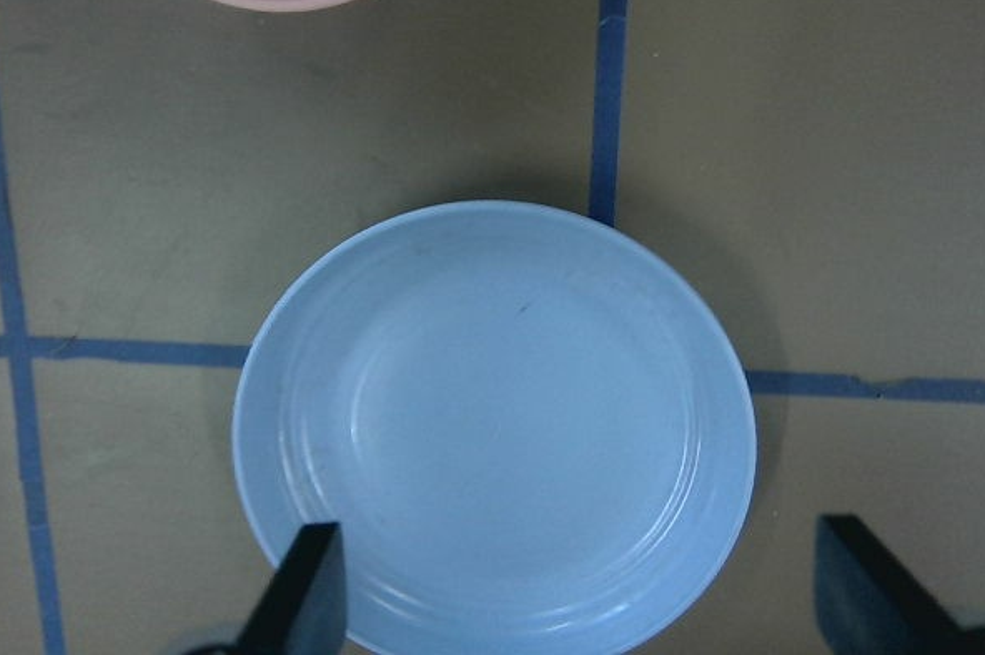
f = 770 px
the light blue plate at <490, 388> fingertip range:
13.9 centimetres.
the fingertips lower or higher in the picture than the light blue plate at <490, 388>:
Lower.
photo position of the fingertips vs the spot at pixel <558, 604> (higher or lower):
Higher.
